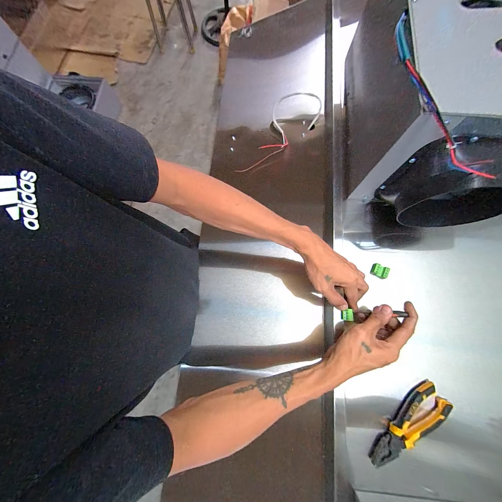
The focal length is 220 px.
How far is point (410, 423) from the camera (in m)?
0.347
